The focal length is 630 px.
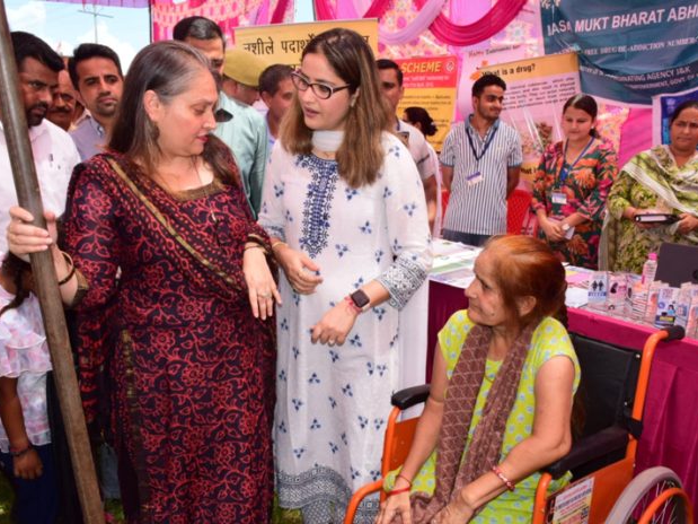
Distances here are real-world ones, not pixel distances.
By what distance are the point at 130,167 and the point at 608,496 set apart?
1705mm

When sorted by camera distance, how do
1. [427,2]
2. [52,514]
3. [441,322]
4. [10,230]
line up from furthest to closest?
1. [427,2]
2. [441,322]
3. [52,514]
4. [10,230]

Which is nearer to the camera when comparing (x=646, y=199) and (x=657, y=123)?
(x=646, y=199)

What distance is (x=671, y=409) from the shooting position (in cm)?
251

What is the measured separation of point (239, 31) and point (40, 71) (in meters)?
3.45

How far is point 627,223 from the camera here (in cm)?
422

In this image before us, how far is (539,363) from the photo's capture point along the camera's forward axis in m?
1.75

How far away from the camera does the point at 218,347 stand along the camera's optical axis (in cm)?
183

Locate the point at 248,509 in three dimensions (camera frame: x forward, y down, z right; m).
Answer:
(1.90, 0.75, -0.30)

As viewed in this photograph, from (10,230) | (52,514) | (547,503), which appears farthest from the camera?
(52,514)

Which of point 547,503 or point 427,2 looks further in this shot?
point 427,2

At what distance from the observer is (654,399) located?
8.29ft

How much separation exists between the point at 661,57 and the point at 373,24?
2260mm

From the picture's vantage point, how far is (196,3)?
9146 mm

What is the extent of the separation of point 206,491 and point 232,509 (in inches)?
3.7

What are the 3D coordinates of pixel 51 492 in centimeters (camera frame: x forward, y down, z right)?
(252, 92, -119)

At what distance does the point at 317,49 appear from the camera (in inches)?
79.8

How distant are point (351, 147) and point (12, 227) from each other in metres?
1.18

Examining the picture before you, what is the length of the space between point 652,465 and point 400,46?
574 centimetres

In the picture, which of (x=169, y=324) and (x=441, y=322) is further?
(x=441, y=322)

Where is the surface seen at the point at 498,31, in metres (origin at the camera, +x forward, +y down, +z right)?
(6.09, -2.23, 1.45)

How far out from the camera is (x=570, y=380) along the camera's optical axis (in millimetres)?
1715

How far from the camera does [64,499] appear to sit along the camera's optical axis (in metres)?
2.19
